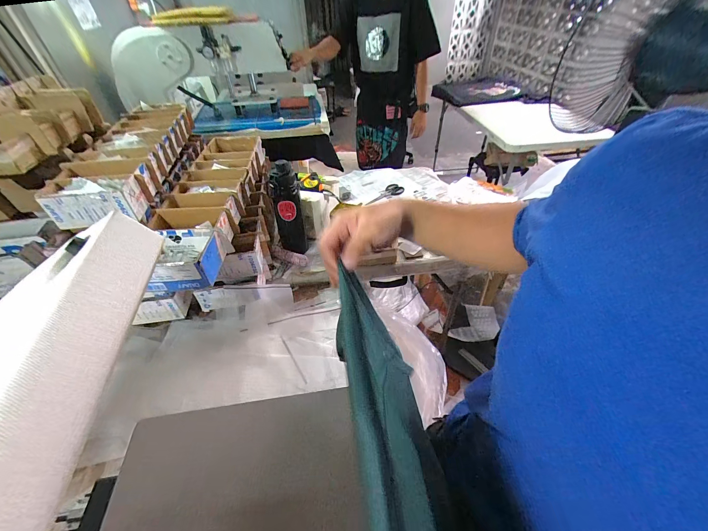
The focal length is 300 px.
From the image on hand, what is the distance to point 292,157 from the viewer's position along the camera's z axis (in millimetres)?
1416

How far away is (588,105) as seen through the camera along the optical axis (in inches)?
28.42

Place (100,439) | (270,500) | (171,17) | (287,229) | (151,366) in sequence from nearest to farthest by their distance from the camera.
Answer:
(270,500)
(100,439)
(151,366)
(287,229)
(171,17)

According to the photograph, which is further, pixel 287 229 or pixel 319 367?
pixel 287 229

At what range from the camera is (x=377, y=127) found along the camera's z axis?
5.572 feet

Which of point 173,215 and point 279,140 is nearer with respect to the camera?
point 173,215

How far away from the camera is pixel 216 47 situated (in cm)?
117.8

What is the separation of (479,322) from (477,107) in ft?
4.928

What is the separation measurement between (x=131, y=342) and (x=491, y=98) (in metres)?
2.569

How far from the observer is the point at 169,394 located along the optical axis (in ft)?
2.080

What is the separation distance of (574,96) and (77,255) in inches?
38.44

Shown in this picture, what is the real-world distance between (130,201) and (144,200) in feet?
0.152

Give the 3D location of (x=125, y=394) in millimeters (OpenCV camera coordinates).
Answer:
(-489, 277, 637)

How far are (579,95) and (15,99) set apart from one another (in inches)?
52.99

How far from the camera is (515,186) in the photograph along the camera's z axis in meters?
1.549

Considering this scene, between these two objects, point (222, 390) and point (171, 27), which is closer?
point (222, 390)

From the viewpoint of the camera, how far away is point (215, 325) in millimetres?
760

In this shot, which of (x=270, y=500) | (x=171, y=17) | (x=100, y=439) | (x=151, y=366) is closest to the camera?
(x=270, y=500)

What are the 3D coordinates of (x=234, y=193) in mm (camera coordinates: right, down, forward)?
(-298, -179, 742)

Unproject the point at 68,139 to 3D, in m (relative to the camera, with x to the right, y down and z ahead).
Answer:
(-0.685, -0.302, 0.714)

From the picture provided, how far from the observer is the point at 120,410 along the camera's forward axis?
0.620m

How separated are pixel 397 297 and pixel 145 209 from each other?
1091mm

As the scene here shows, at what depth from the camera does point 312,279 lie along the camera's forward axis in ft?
2.801
